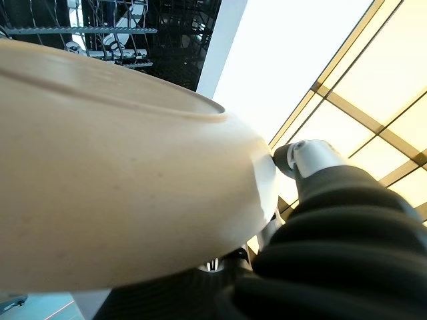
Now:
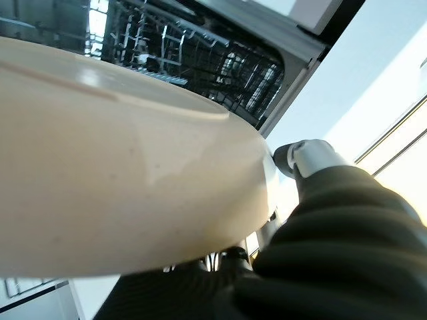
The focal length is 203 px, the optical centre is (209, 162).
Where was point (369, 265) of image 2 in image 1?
on the gripper
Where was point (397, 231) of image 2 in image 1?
on the gripper
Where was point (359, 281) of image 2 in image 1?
on the gripper
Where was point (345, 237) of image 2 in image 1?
on the gripper
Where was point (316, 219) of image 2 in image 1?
on the gripper
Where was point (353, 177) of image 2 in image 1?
on the gripper
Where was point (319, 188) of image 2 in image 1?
on the gripper
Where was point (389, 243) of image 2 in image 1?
on the gripper
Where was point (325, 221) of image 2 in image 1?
on the gripper
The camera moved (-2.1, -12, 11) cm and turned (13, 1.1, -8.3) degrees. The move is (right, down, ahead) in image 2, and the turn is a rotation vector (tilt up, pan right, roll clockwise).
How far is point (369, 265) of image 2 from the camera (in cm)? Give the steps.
In image 1: it moves with the camera, so can't triangulate
Estimated depth ≈ 4.2 cm
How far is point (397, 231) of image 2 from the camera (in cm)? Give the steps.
In image 1: it moves with the camera, so can't triangulate
Estimated depth ≈ 4.6 cm
